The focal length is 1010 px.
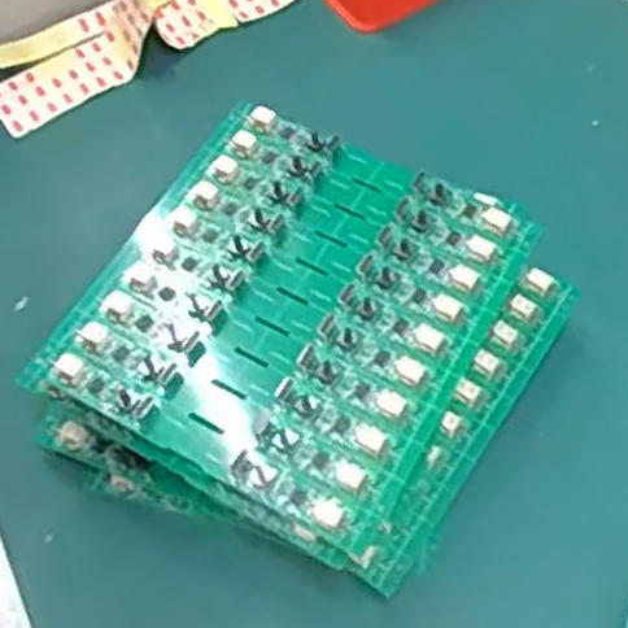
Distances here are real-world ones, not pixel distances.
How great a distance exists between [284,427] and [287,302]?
0.05 meters

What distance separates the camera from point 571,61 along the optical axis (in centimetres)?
47.7

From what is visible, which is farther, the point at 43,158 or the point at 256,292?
the point at 43,158

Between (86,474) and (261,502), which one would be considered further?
(86,474)

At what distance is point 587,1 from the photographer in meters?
0.50

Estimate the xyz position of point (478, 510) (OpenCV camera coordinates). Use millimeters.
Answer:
(59, 70, 368)

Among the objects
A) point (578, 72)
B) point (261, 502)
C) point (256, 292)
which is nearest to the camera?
point (261, 502)

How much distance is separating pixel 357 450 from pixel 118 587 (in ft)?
0.36

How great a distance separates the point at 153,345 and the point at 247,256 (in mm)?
49

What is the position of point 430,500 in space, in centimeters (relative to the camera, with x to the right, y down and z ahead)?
(4.1, 6.5, 36.2)

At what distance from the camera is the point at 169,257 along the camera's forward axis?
379mm

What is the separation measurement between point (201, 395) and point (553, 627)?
14.5 centimetres

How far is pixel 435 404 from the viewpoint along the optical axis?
34.7cm

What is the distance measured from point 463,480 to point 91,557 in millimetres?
141

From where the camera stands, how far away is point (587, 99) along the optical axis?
18.35 inches

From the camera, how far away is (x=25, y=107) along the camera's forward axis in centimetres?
48.8

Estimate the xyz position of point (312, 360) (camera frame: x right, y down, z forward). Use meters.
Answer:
(-0.001, 0.016, 0.352)

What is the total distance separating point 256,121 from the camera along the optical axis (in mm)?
405

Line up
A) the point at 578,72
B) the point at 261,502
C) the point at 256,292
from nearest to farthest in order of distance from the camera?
the point at 261,502 → the point at 256,292 → the point at 578,72

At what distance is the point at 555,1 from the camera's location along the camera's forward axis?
49.7cm

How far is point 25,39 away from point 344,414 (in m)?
0.28

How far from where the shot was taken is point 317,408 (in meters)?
0.35

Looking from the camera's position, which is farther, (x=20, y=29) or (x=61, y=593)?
(x=20, y=29)
